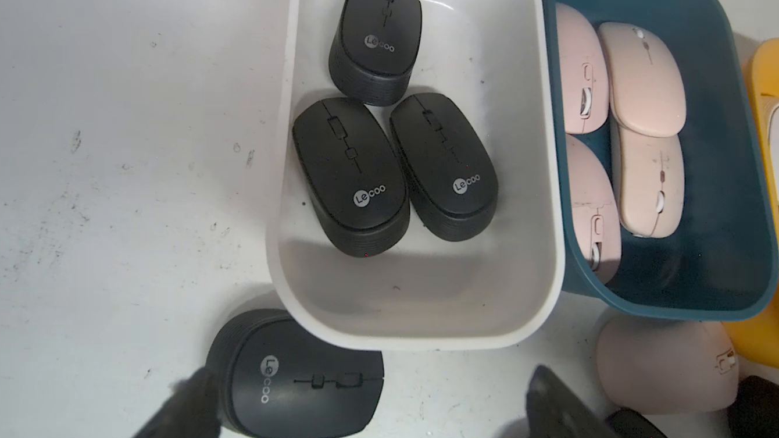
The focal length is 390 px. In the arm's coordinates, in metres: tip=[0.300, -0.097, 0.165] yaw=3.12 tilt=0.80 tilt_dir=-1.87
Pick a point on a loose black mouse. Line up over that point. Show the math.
Loose black mouse: pixel (297, 384)
Spot straight below the gripper: (316, 341)
Gap right in the picture ≈ -0.004 m
Gap up in the picture ≈ -0.023 m
Picture right, in the arm's axes = (cos(yaw), sin(yaw)) = (cos(3.12), sin(3.12)) = (-1.000, 0.022)
Picture up, in the arm's axes = (-sin(yaw), cos(yaw)) = (-0.022, -1.000)
Move = gap right * picture right + gap up * picture up = -0.004 * (-1.000, 0.022) + (-0.023) * (-0.022, -1.000) = (0.005, 0.023) m
Goal = tip + move = (0.300, -0.097) + (0.005, 0.023) = (0.305, -0.074) m
Distance to move = sqrt(0.005^2 + 0.023^2) = 0.024 m
Lined up before the move (within 0.02 m)? 0.024 >= 0.02, so no
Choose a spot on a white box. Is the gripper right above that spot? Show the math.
White box: pixel (289, 63)
Spot straight below the gripper: (316, 341)
Gap right in the picture ≈ -0.019 m
Gap up in the picture ≈ 0.127 m
Picture right, in the arm's axes = (cos(yaw), sin(yaw)) = (cos(3.12), sin(3.12)) = (-1.000, 0.022)
Picture up, in the arm's axes = (-sin(yaw), cos(yaw)) = (-0.022, -1.000)
Move = gap right * picture right + gap up * picture up = -0.019 * (-1.000, 0.022) + 0.127 * (-0.022, -1.000) = (0.016, -0.127) m
Goal = tip + move = (0.300, -0.097) + (0.016, -0.127) = (0.316, -0.224) m
Distance to move = sqrt(0.016^2 + (-0.127)^2) = 0.128 m
Lined up (within 0.02 m)? 0.128 >= 0.02, so no
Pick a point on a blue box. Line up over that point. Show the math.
Blue box: pixel (721, 161)
Spot straight below the gripper: (316, 341)
Gap right in the picture ≈ 0.305 m
Gap up in the picture ≈ 0.106 m
Picture right, in the arm's axes = (cos(yaw), sin(yaw)) = (cos(3.12), sin(3.12)) = (-1.000, 0.022)
Picture up, in the arm's axes = (-sin(yaw), cos(yaw)) = (-0.022, -1.000)
Move = gap right * picture right + gap up * picture up = 0.305 * (-1.000, 0.022) + 0.106 * (-0.022, -1.000) = (-0.307, -0.099) m
Goal = tip + move = (0.300, -0.097) + (-0.307, -0.099) = (-0.007, -0.196) m
Distance to move = sqrt((-0.307)^2 + (-0.099)^2) = 0.323 m
Lined up before the move (within 0.02 m)? 0.323 >= 0.02, so no
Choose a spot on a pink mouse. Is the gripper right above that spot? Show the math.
Pink mouse: pixel (661, 365)
Spot straight below the gripper: (316, 341)
Gap right in the picture ≈ 0.231 m
Gap up in the picture ≈ -0.025 m
Picture right, in the arm's axes = (cos(yaw), sin(yaw)) = (cos(3.12), sin(3.12)) = (-1.000, 0.022)
Picture up, in the arm's axes = (-sin(yaw), cos(yaw)) = (-0.022, -1.000)
Move = gap right * picture right + gap up * picture up = 0.231 * (-1.000, 0.022) + (-0.025) * (-0.022, -1.000) = (-0.230, 0.030) m
Goal = tip + move = (0.300, -0.097) + (-0.230, 0.030) = (0.070, -0.067) m
Distance to move = sqrt((-0.230)^2 + 0.030^2) = 0.232 m
Lined up (within 0.02 m)? 0.232 >= 0.02, so no
